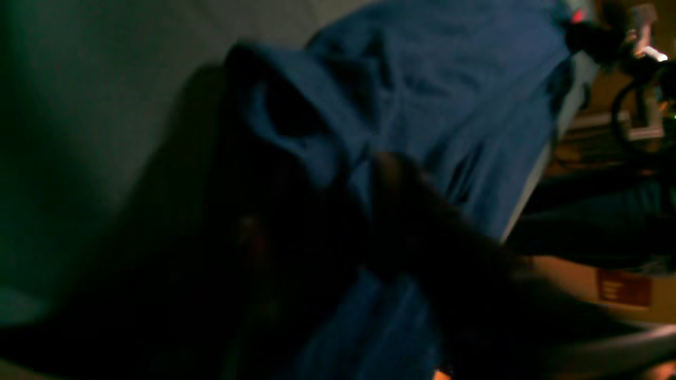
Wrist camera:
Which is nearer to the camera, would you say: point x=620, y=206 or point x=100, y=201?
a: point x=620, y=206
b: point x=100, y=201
b
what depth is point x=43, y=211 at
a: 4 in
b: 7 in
a
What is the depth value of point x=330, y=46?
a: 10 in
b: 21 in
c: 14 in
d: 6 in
d
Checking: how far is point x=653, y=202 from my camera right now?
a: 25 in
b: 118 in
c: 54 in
a
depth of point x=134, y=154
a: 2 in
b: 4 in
b
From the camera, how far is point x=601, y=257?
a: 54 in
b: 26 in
b
